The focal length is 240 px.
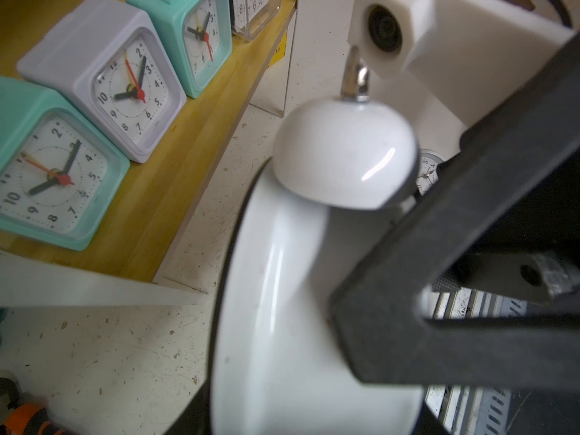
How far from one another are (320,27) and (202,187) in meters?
0.456

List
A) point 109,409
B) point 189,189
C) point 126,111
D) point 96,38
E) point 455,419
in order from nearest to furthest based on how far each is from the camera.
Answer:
1. point 96,38
2. point 126,111
3. point 189,189
4. point 109,409
5. point 455,419

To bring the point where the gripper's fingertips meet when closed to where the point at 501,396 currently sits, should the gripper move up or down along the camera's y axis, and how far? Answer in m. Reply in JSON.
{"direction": "down", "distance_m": 0.168}

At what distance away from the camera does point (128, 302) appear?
0.417 ft

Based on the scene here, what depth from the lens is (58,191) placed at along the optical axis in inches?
5.33

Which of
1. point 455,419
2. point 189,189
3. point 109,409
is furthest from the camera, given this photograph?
point 455,419

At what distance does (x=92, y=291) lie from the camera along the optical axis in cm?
10.0

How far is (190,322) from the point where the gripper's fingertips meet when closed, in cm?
24.0

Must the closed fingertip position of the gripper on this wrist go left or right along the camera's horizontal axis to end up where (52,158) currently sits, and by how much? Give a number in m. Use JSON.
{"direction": "left", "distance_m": 0.123}

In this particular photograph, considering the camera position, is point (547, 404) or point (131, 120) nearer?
point (131, 120)

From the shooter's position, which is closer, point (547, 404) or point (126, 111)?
point (126, 111)

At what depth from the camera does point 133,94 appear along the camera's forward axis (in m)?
0.149

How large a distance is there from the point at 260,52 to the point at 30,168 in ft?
0.579

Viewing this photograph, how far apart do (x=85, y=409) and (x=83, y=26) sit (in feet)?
1.036

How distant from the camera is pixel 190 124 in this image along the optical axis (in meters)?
0.187

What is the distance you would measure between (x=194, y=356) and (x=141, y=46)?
27.4 centimetres

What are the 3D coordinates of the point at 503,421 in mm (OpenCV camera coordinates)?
(271, 241, 286)

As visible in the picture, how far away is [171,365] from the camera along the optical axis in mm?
277

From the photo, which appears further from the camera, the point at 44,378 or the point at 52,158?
the point at 44,378

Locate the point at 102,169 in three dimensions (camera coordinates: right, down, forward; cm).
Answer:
(-11.3, -2.7, 15.6)

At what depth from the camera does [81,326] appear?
0.280 meters

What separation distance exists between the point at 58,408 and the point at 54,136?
27.5cm

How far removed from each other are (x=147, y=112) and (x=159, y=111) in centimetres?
1.1

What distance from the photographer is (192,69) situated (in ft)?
0.570

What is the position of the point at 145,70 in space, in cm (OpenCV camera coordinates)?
(-8.5, -8.2, 15.1)

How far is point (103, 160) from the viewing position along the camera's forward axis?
15.6cm

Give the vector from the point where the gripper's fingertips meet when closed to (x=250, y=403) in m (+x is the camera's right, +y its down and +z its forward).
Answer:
(-0.017, -0.008, -0.035)
